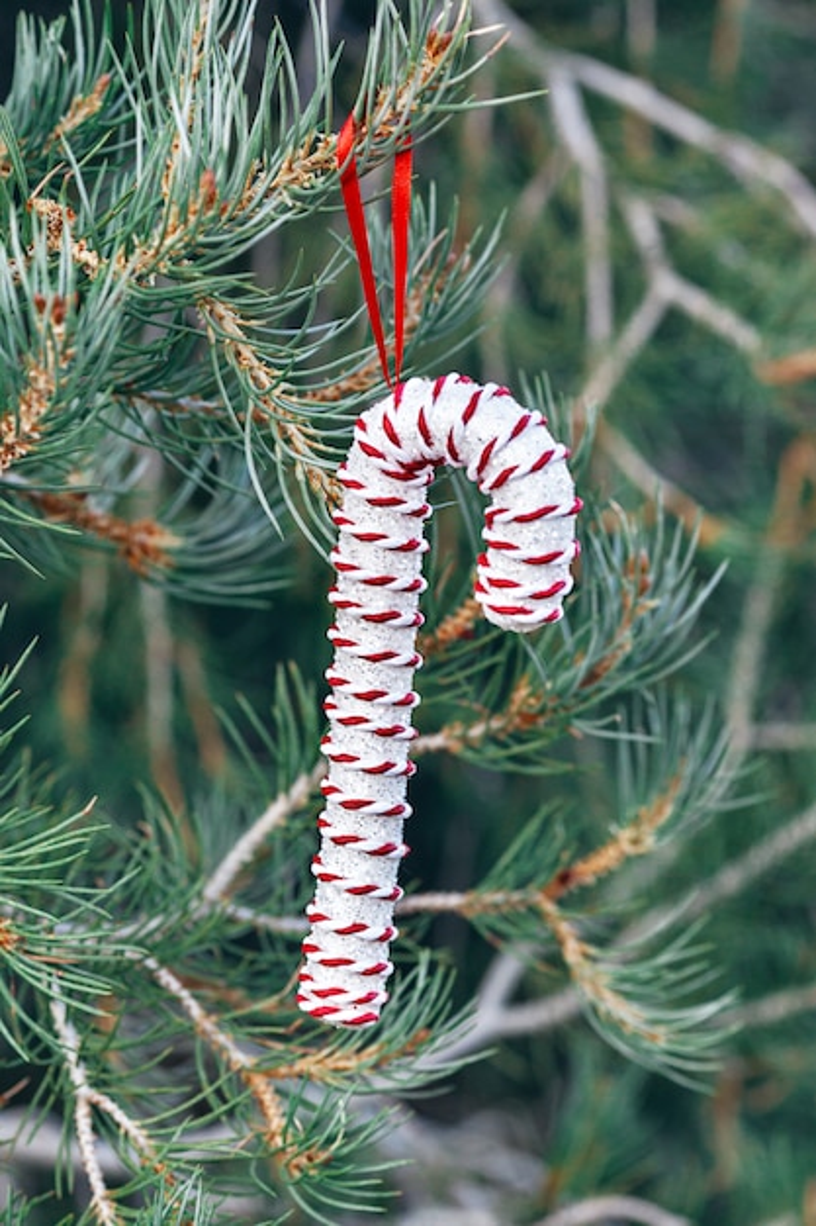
Question: Estimate the true distance between the red ribbon hanger at (364, 245) and the white candy cane at (392, 651). (in centimetres) A rough figure will do.
Answer: Approximately 9cm.

Question: Which is closer to where the photo was taken from, the surface at (155, 933) or the surface at (402, 420)?
Answer: The surface at (402, 420).

Question: how far is it the surface at (386, 437) to the surface at (24, 429)
(in centimetres) A rough figure will do.
Answer: Approximately 8cm.

Question: Checking: how far is the red ribbon hanger at (364, 245) from my camera right now (centimetres)? A rough figure will do.
Answer: Approximately 50cm.

Question: Let me know the depth of the white candy cane at (392, 651). (in centimetres) A rough figure will do.
Answer: Approximately 52cm.

